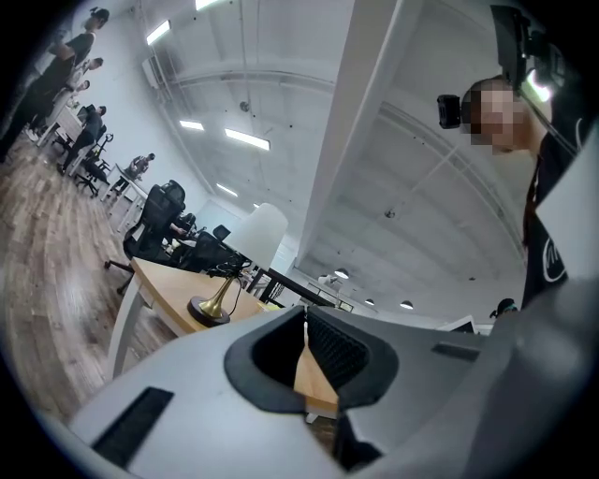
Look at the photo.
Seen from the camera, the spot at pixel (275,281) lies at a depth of 4.1 ft.
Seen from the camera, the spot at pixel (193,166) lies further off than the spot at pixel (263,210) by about 14.1 ft.
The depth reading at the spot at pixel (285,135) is 9.2 ft.
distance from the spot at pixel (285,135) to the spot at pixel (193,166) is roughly 15.4 ft
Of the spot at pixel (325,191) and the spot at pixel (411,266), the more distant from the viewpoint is the spot at pixel (411,266).
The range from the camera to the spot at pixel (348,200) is 11.6 ft.
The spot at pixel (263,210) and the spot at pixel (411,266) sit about 17.4 ft from each other.
